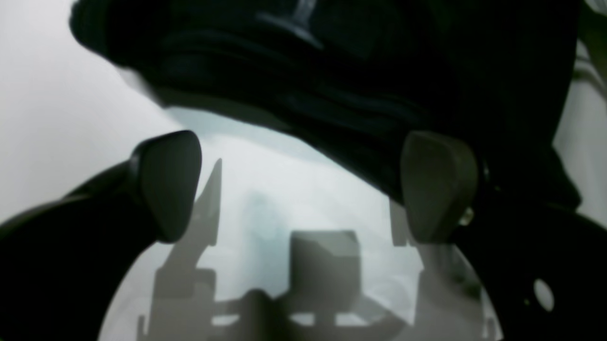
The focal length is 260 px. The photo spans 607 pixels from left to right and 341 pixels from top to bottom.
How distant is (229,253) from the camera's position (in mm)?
126

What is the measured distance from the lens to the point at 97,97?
0.136 meters

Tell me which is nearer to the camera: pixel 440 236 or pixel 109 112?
pixel 440 236

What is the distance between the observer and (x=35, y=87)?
0.135 meters

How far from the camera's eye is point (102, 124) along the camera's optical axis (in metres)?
0.134

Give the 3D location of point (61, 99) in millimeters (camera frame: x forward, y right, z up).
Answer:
(135, -126, 37)

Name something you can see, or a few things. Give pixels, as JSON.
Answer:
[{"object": "T-shirt", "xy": [331, 71]}]

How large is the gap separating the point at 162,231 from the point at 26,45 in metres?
0.150

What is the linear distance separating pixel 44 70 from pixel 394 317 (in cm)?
21.8

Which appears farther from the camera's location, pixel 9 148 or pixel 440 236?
pixel 9 148

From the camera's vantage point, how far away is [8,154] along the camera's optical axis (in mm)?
129

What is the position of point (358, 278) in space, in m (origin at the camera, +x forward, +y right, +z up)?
(0.123, 0.026, -0.052)

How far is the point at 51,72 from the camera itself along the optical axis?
0.137 m

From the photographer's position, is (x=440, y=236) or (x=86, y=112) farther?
(x=86, y=112)

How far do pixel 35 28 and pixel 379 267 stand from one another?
0.717ft

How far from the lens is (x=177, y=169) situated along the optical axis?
0.258 ft

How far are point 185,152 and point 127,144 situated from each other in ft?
0.240

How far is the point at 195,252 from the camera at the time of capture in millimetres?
126
